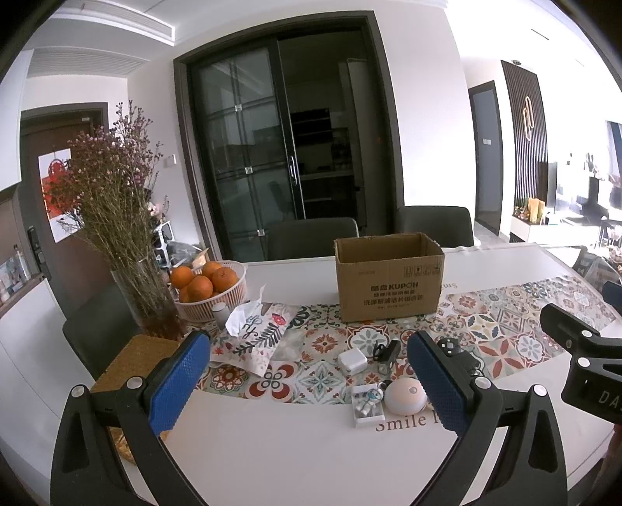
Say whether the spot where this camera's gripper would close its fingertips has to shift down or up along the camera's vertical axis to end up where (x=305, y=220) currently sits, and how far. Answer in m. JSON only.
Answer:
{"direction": "up", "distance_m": 0.212}

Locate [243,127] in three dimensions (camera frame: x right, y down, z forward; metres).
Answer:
(-0.490, -1.029, 1.536)

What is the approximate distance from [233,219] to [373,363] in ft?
5.715

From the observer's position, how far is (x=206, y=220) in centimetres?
180.2

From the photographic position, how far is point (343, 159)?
1791 millimetres

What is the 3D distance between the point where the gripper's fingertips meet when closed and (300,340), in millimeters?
405

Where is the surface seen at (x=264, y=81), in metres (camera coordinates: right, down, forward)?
(-0.325, -1.342, 1.355)

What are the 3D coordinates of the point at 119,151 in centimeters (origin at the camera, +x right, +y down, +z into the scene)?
(-38.2, -22.8, 32.8)

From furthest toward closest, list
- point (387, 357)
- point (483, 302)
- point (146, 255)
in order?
1. point (483, 302)
2. point (146, 255)
3. point (387, 357)

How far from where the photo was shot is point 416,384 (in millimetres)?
323

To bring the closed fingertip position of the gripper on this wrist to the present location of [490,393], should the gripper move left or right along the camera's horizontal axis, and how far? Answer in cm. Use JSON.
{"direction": "right", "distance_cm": 6.2}

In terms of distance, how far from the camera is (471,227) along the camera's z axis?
90.0 cm

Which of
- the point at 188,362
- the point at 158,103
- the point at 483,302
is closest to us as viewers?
the point at 188,362

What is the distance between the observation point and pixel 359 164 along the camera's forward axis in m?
1.689

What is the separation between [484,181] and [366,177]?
8.984 ft

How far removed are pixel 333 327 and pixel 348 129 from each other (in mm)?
1602

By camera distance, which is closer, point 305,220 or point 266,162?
point 305,220

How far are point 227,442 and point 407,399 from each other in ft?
0.979

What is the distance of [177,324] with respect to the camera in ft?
1.732

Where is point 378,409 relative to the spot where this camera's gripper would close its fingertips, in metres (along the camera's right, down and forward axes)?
(0.113, 0.196, 0.190)

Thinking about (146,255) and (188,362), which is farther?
(146,255)

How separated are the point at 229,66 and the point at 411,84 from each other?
4.426 ft

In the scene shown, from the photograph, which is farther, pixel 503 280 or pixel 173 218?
pixel 173 218

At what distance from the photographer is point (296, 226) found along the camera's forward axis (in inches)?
37.48

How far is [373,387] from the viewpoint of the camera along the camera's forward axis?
0.355 metres

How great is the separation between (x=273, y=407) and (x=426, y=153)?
1.672 meters

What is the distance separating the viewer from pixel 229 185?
5.773 feet
